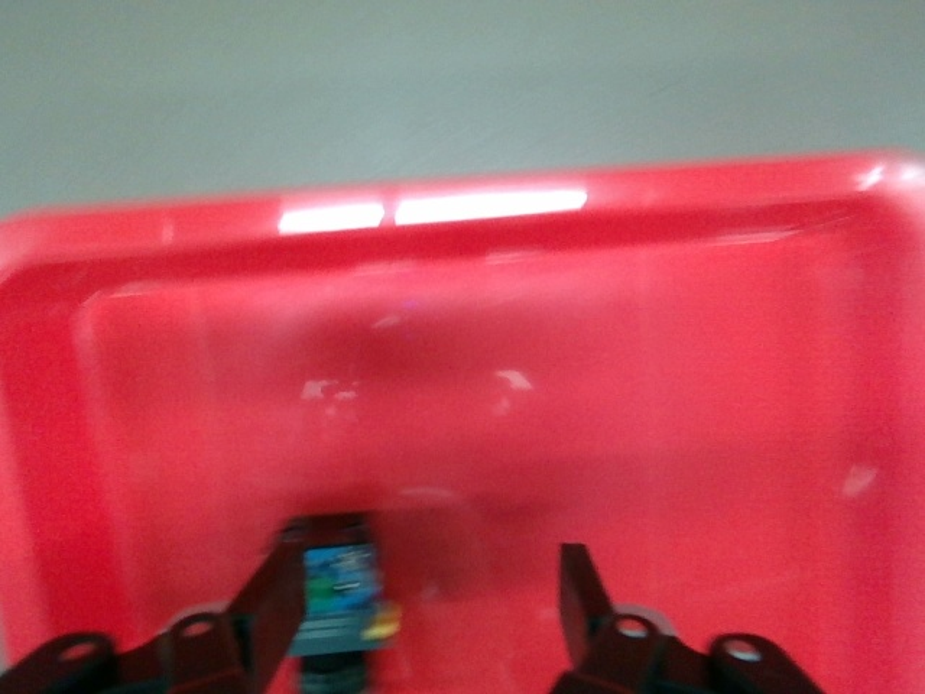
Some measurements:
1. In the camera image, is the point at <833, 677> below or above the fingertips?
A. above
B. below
B
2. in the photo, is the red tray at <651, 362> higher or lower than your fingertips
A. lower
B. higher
B
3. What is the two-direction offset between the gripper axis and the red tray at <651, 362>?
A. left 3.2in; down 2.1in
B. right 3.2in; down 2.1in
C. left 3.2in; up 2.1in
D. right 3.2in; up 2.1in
D
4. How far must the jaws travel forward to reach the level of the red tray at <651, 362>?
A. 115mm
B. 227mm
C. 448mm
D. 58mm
D
